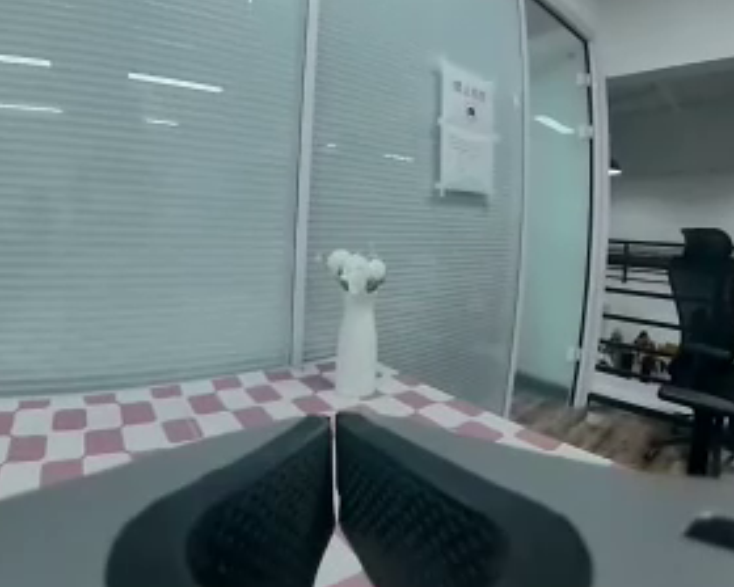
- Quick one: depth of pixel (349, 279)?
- 0.813 m.
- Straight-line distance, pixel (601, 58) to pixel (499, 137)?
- 1.421 m.
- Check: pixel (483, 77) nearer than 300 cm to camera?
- Yep.
